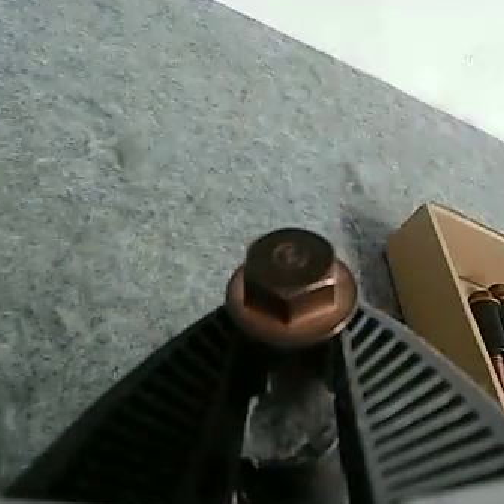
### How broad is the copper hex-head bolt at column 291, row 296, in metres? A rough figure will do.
From the image, the width of the copper hex-head bolt at column 291, row 296 is estimated at 0.02 metres.

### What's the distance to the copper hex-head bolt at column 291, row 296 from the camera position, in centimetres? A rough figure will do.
The z-distance from the camera to the copper hex-head bolt at column 291, row 296 is 11 centimetres.

